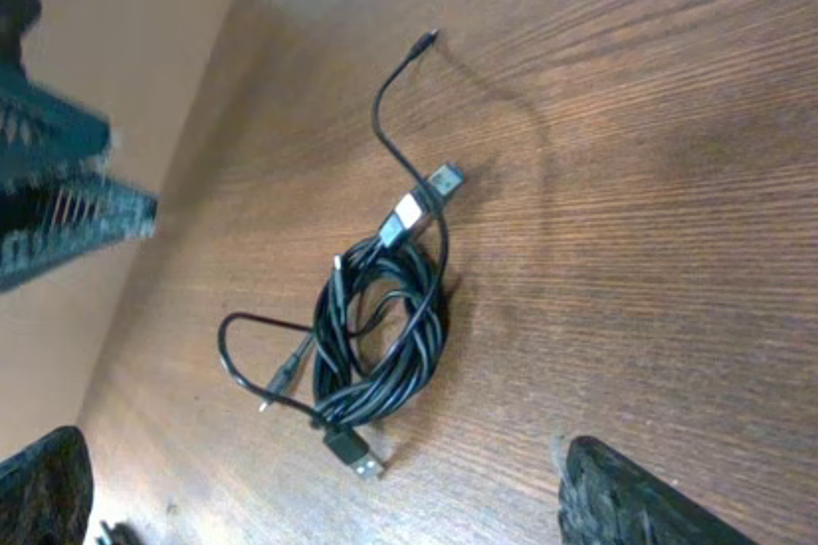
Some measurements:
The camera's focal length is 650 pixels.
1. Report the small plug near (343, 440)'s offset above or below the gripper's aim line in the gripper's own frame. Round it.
15 cm down.
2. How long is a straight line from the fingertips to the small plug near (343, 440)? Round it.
About 22 cm.
